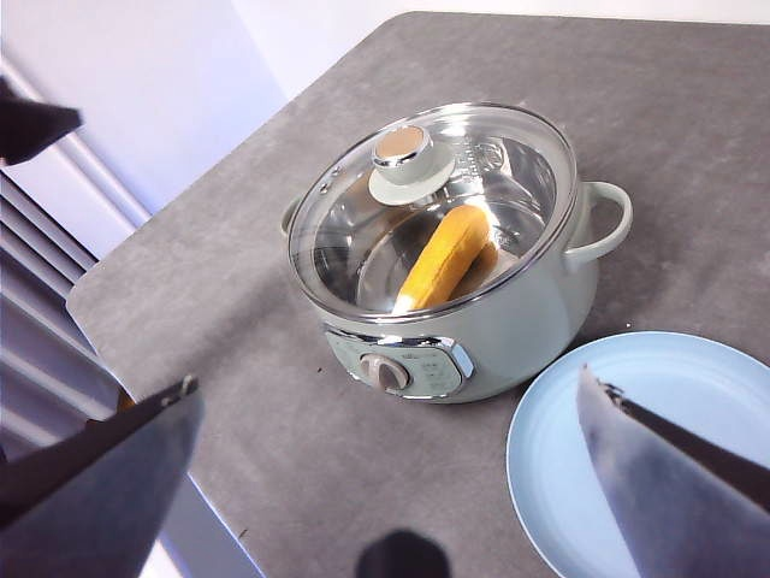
What distance is the corn at [461, 235] from the robot's fingertips, in meters? Leave out the unit.
0.340
Left or right: which way must the jaws travel to line up with the light-blue plate at [696, 382]?
right
The light-blue plate at [696, 382]: how far in front of the fingers, along the direction the hand points, in meters? Leave out the unit.
0.230
